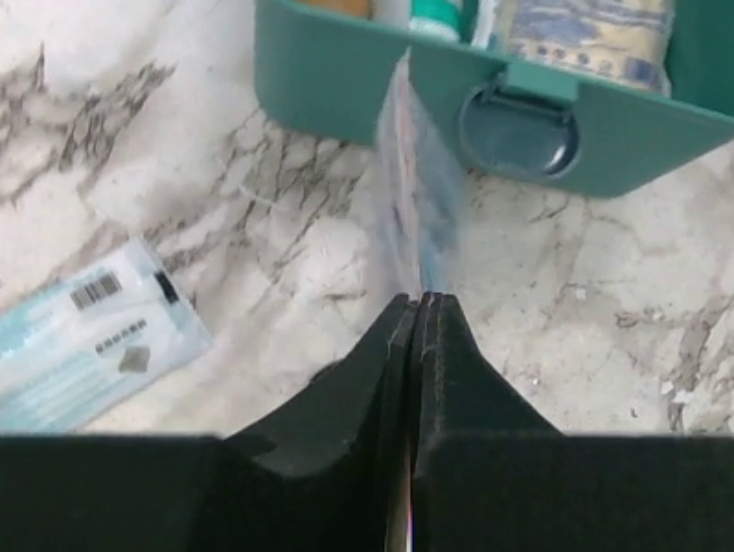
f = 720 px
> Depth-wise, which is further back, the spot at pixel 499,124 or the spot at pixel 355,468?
The spot at pixel 499,124.
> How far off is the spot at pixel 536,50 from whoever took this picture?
~316 millimetres.
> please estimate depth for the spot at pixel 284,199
~352 millimetres.
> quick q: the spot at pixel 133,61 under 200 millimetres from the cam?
No.
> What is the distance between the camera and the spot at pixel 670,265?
~381 millimetres.
